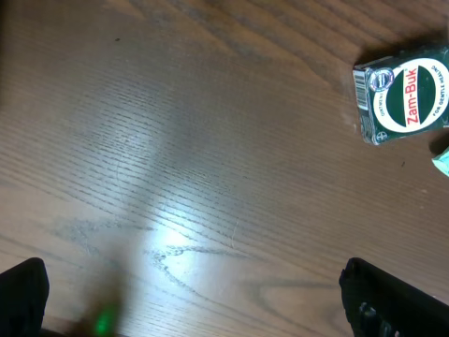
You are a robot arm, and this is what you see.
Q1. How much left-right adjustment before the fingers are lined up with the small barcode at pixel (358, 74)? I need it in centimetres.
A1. It comes to 13.1 cm right.

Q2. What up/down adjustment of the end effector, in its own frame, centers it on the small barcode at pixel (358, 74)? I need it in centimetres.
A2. It's 3.5 cm up in the gripper's frame.

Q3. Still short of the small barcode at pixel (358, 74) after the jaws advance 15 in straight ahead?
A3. No.

